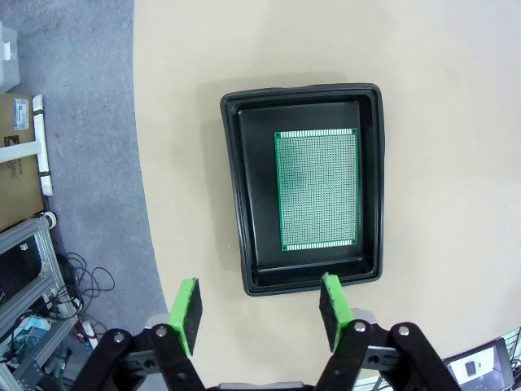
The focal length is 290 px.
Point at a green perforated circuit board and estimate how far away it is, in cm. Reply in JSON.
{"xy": [317, 160], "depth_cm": 27.4}
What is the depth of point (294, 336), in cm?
33.4
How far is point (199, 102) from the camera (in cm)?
26.1
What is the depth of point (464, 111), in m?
0.261
